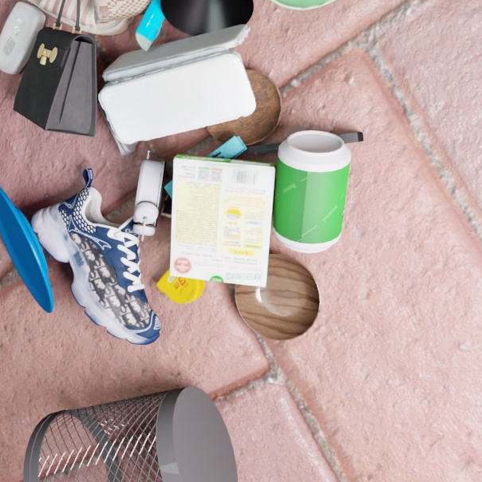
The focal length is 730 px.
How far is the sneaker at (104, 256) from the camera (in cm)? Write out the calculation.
Edge pixels: (64, 200), (154, 342)
Real span across the line of sight ≈ 24.8 cm
Span in pixels = √((154 − 64)² + (342 − 200)²) = 168 px
Distance from the camera = focal length × real span ÷ span in pixels = 730 × 24.8 ÷ 168 = 107.8 cm
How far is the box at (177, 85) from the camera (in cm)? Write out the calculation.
Edge pixels: (99, 105), (246, 70)
Real span across the line of sight ≈ 20.6 cm
Span in pixels = √((246 − 99)² + (105 − 70)²) = 151 px
Distance from the camera = focal length × real span ÷ span in pixels = 730 × 20.6 ÷ 151 = 99.6 cm
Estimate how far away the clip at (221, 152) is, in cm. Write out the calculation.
Edge pixels: (166, 192), (243, 141)
Real span across the line of sight ≈ 12.9 cm
Span in pixels = √((243 − 166)² + (192 − 141)²) = 92 px
Distance from the camera = focal length × real span ÷ span in pixels = 730 × 12.9 ÷ 92 = 102.4 cm
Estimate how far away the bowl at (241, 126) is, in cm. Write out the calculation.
Edge pixels: (265, 74), (220, 141)
Real span across the line of sight ≈ 11.1 cm
Span in pixels = √((265 − 220)² + (141 − 74)²) = 81 px
Distance from the camera = focal length × real span ÷ span in pixels = 730 × 11.1 ÷ 81 = 100.0 cm
